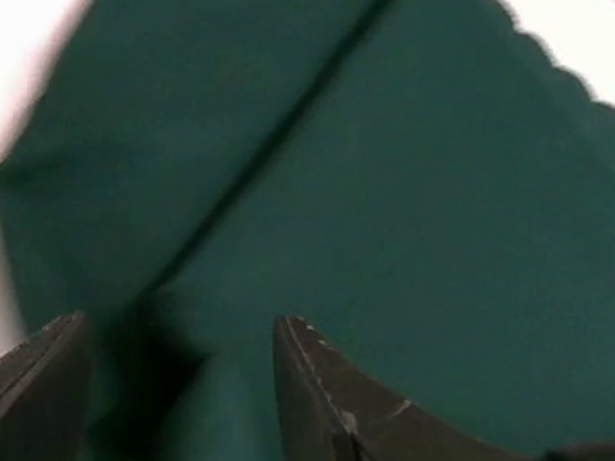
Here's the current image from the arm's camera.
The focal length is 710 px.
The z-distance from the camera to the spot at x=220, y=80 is 28 cm.
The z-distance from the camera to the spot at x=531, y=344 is 35 cm.
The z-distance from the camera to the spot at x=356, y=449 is 8 cm.
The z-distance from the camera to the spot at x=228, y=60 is 28 cm.
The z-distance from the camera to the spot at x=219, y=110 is 27 cm.
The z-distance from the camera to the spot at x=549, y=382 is 35 cm.
